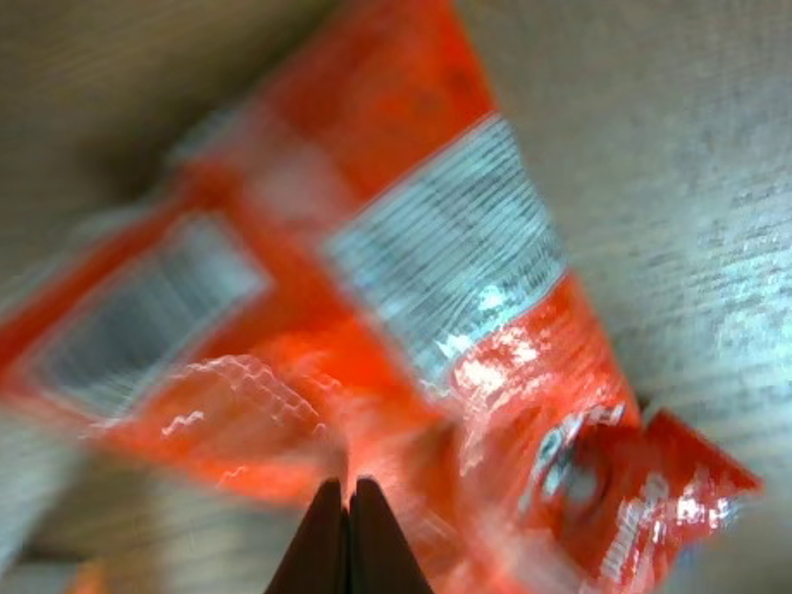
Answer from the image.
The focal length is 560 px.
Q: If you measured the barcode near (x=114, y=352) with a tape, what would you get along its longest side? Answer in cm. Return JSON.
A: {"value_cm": 3.9}
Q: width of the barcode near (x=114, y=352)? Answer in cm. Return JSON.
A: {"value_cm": 1.6}
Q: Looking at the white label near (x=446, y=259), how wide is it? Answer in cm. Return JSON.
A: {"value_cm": 3.6}
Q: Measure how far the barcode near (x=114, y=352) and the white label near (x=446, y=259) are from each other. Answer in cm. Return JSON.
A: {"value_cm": 5.7}
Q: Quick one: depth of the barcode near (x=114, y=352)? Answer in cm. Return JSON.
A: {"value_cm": 9.3}
